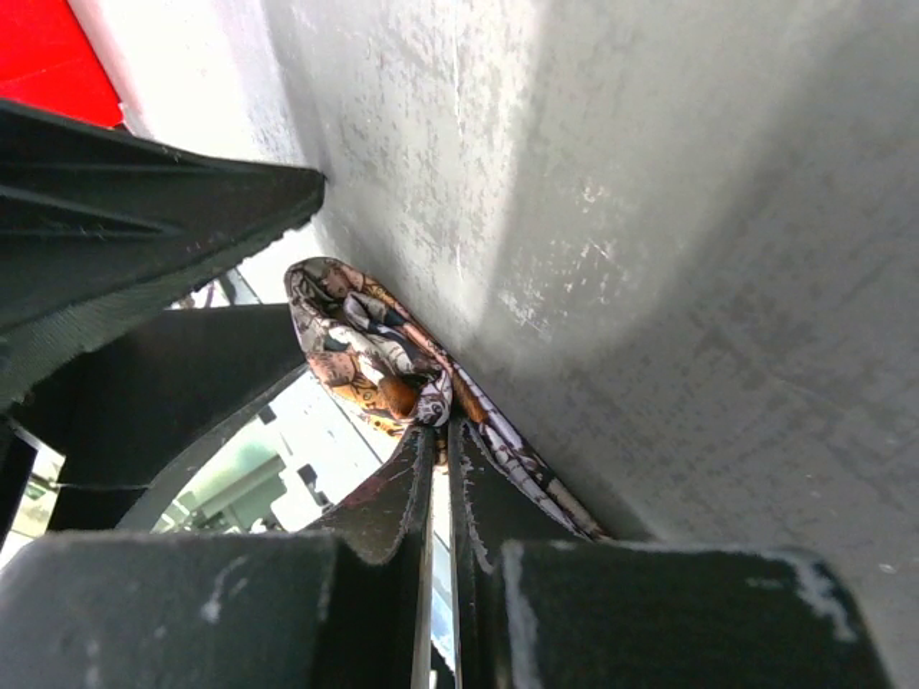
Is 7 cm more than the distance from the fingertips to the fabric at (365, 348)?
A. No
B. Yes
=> B.
